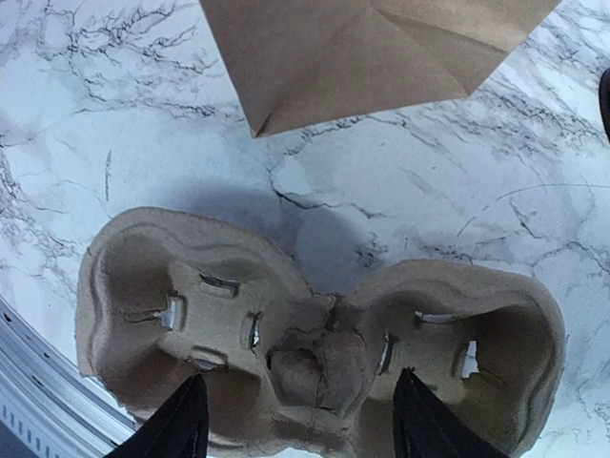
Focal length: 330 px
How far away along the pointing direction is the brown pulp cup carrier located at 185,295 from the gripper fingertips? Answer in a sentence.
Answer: Along the tool axis, the brown pulp cup carrier located at 185,295 sits beyond the tool tip by 6.6 cm.
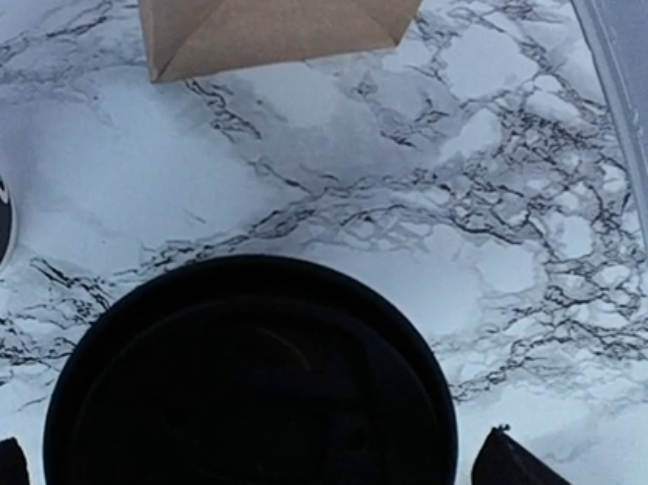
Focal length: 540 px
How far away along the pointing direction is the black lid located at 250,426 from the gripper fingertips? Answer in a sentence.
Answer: Along the tool axis, the black lid located at 250,426 sits beyond the tool tip by 0.6 cm.
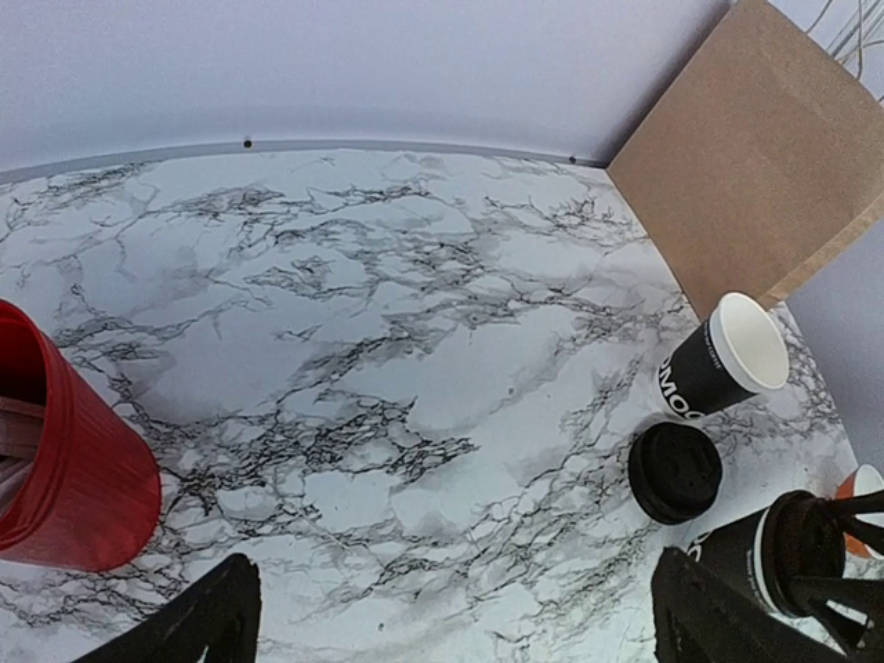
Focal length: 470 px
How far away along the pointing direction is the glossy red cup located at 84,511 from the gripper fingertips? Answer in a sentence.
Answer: Along the tool axis, the glossy red cup located at 84,511 sits beyond the tool tip by 4.4 cm.
